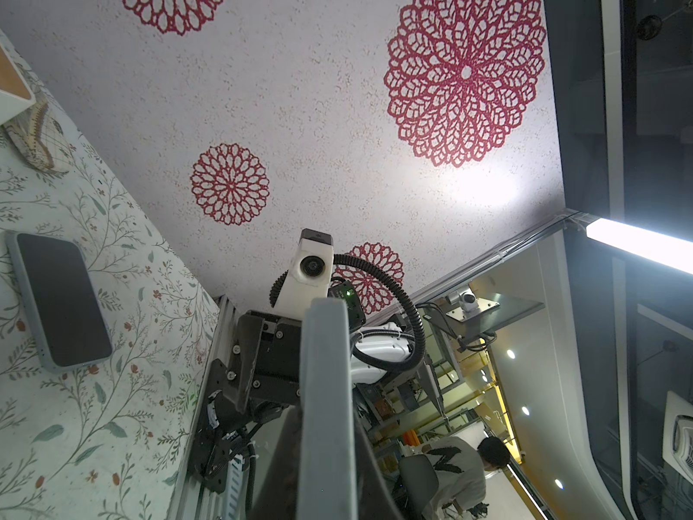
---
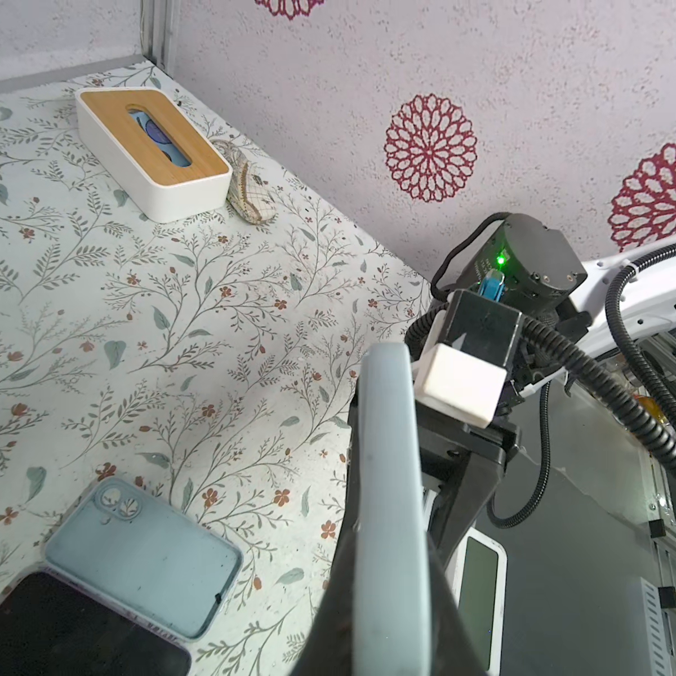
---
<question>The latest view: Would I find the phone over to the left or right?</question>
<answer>left</answer>
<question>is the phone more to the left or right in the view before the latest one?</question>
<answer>left</answer>
